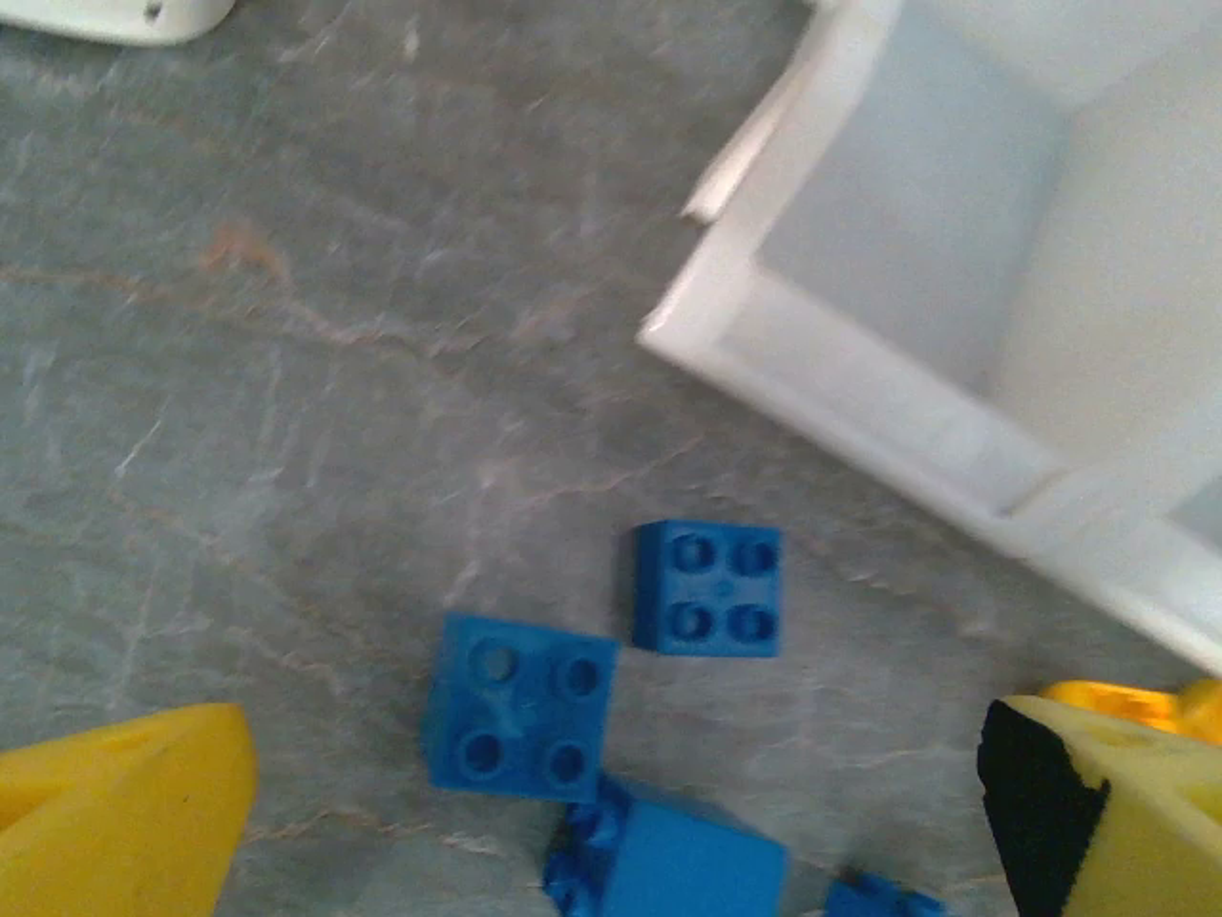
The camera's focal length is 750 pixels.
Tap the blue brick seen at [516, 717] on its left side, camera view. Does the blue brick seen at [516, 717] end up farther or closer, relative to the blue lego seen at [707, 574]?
closer

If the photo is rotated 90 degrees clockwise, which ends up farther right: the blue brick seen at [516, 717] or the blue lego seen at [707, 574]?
the blue lego

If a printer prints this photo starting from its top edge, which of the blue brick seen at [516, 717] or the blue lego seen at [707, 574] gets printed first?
the blue lego

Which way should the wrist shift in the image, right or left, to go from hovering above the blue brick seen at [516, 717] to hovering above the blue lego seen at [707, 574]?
right

